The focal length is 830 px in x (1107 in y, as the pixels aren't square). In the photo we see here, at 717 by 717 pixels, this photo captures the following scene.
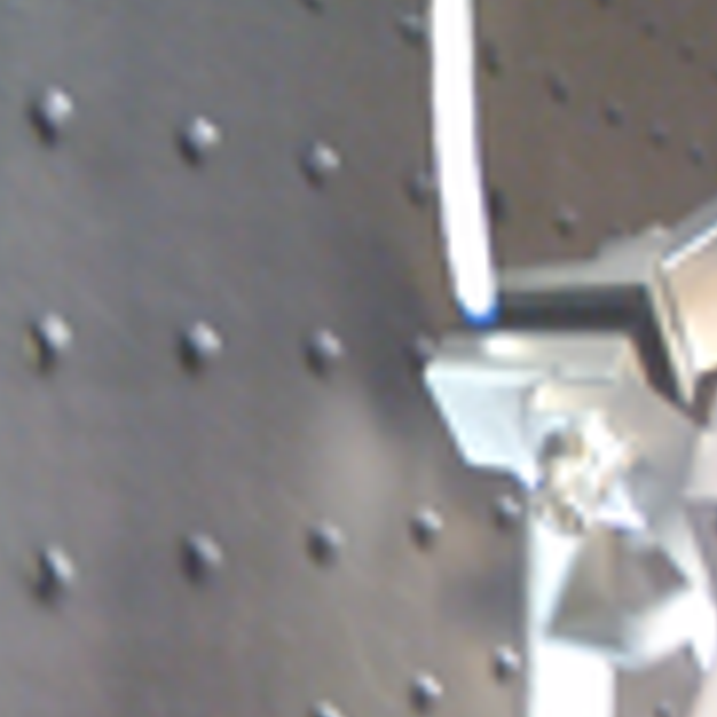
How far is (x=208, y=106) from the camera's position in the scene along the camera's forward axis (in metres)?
0.129

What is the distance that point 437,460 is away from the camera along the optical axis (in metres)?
0.161

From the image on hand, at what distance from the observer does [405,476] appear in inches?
6.10

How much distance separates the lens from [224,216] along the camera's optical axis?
0.428 feet

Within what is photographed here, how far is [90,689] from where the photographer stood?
11.3 cm

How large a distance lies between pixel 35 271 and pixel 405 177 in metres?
0.077

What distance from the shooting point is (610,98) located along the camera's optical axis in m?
0.210

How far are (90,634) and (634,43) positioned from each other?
0.186m

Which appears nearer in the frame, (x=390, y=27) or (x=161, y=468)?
(x=161, y=468)

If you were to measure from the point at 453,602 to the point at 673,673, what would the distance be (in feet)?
0.332

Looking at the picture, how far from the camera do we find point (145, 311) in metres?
0.121

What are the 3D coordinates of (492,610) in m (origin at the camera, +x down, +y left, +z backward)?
(0.040, -0.029, -0.170)

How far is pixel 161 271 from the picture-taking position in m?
0.123

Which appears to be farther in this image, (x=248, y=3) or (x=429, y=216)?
(x=429, y=216)

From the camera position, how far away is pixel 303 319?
140 millimetres

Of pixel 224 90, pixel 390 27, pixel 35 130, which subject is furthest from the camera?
pixel 390 27

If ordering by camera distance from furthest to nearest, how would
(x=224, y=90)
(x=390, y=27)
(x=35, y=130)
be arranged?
(x=390, y=27) → (x=224, y=90) → (x=35, y=130)

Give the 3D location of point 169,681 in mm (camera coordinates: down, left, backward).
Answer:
(37, 29, -121)

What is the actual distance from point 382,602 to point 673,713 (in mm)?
124

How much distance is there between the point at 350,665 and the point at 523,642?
0.051 m

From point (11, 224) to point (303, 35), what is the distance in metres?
0.060

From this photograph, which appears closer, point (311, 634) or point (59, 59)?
point (59, 59)

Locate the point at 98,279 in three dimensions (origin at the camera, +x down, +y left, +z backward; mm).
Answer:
(-9, 38, -116)
